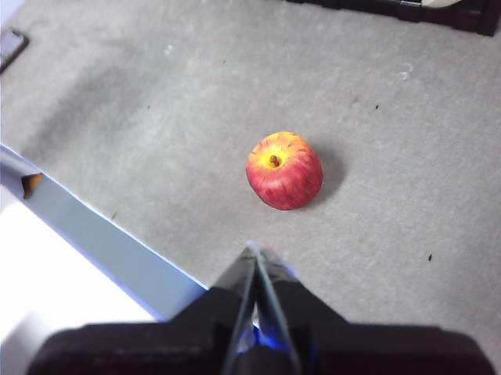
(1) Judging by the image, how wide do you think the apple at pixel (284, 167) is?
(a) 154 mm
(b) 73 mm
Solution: b
